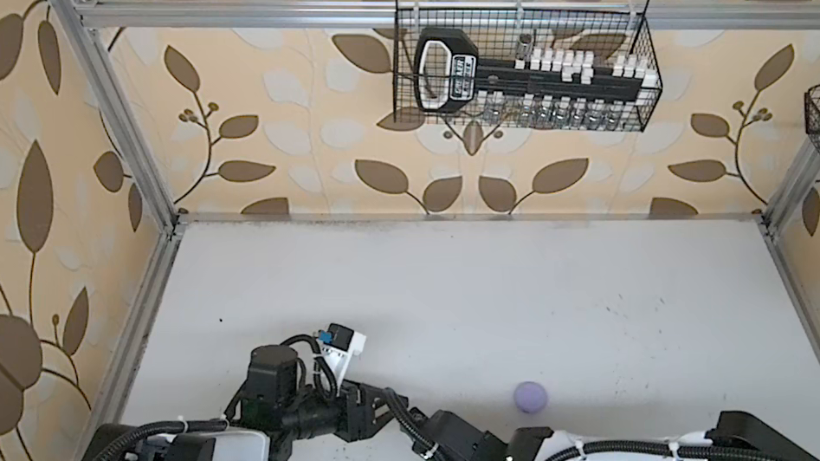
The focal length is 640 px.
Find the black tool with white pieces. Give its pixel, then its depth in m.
(451, 72), 0.847 m
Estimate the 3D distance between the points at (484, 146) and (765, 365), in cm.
59.2
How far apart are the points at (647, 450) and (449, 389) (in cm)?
47.3
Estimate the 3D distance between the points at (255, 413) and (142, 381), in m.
0.368
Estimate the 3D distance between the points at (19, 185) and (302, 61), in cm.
43.8
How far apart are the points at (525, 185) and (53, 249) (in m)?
0.790
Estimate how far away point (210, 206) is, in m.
1.251
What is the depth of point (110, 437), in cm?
50.7
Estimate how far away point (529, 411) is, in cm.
97.2
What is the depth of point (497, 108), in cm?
88.3
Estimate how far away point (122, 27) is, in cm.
97.2
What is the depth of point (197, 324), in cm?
108.7
